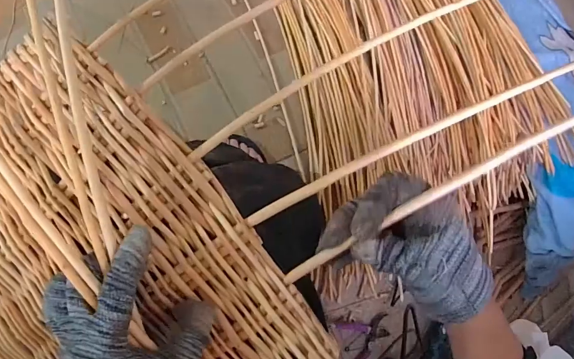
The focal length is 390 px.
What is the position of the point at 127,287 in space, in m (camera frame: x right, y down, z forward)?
(-0.087, 0.059, 0.193)

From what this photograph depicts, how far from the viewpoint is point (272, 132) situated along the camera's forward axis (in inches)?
29.15

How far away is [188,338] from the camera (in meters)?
0.216

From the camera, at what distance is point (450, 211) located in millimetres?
237

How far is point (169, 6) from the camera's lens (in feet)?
2.333

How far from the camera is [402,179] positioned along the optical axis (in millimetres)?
238

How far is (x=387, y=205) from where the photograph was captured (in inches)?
9.24

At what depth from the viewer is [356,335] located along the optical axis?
0.723 meters

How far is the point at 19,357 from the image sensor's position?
239 mm

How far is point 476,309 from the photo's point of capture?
0.234 metres
